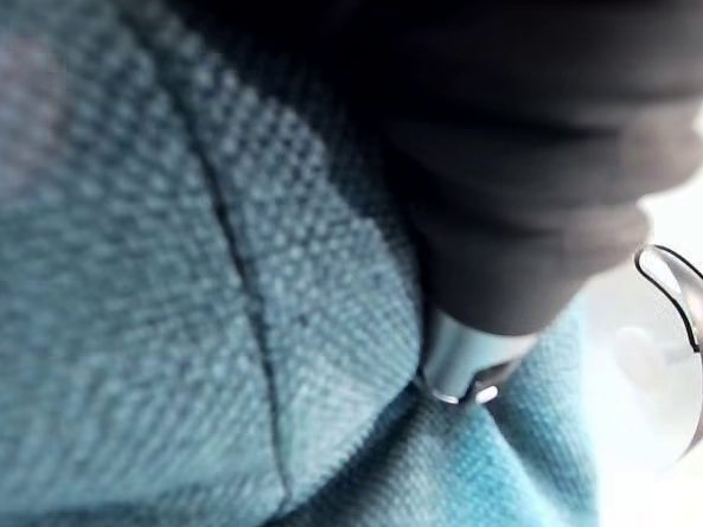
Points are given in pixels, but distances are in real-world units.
How much distance lies between the point at (294, 455) and the point at (529, 331), point to point? Roughly is fine. Don't use digits.
Answer:
Five centimetres
How much farther away does the point at (496, 348) sit than the point at (13, 411)? Roughly is fine. Don't use digits.
Answer:
Three centimetres
Distance, the point at (13, 411) to the point at (441, 390)? Roughly is fine. Don't use digits.
Answer:
Seven centimetres
what is distance of the point at (441, 390) to the camera
Roughly is fine. Don't use digits.
Answer:
Eight centimetres
What's the distance from my viewpoint to the point at (294, 455)? Roughly is fine. Don't use digits.
Answer:
Six centimetres
